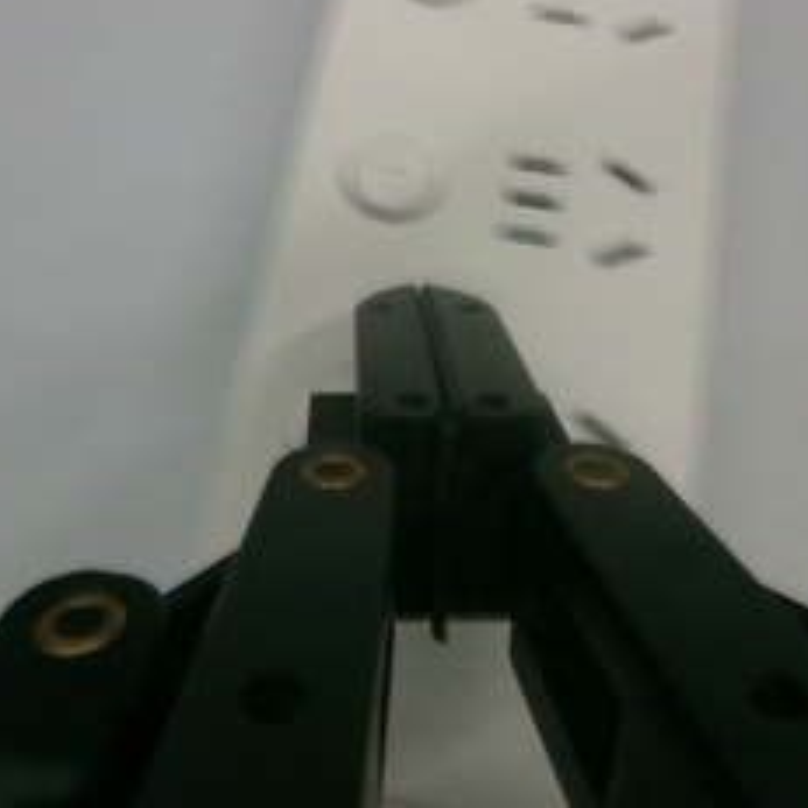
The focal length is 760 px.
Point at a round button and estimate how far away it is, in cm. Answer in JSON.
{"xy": [397, 176], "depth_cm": 13.0}
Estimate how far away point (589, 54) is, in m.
0.14
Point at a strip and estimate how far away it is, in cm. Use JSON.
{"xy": [515, 232], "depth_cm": 12.0}
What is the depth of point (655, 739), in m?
0.05
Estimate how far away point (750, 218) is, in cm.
15.7
